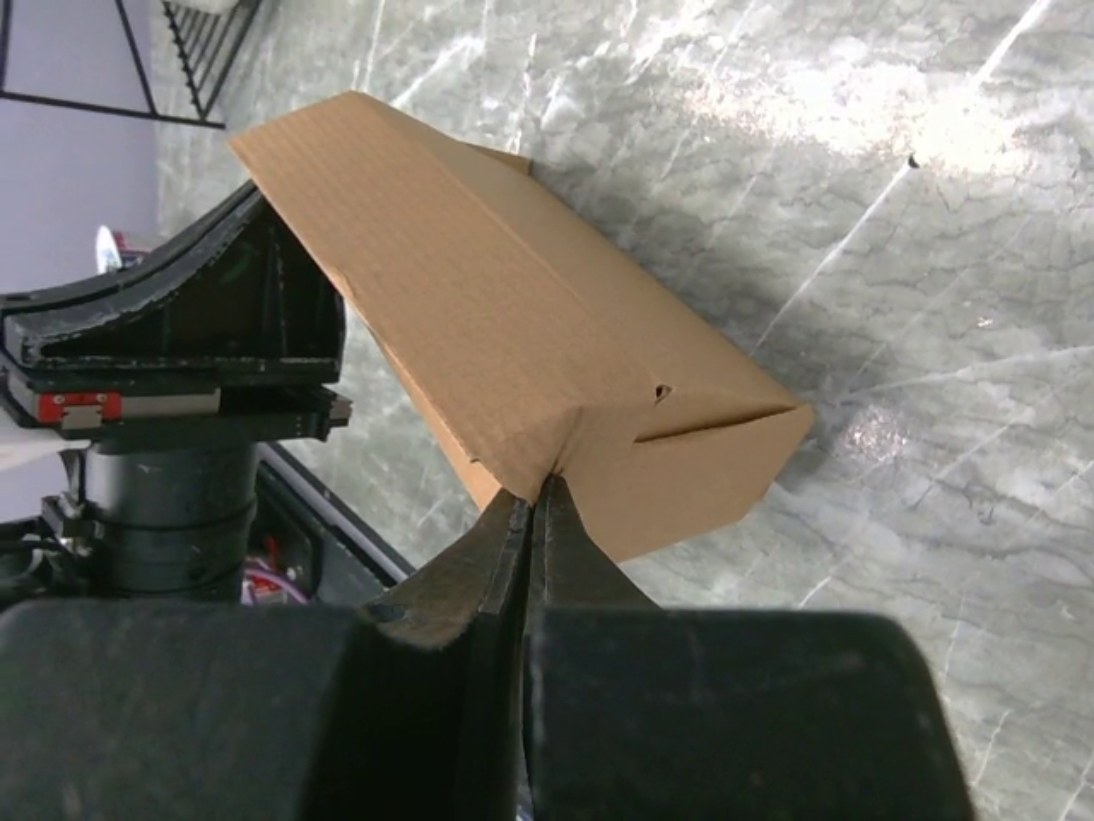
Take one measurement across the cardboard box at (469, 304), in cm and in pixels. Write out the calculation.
Physical size: about 20.0 cm
Endpoints: (264, 125), (722, 525)
Size in pixels = sqrt((722 - 264)^2 + (525 - 125)^2) = 608 px
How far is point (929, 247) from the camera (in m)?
0.205
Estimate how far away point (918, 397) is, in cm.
21.4
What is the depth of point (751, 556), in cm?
26.6
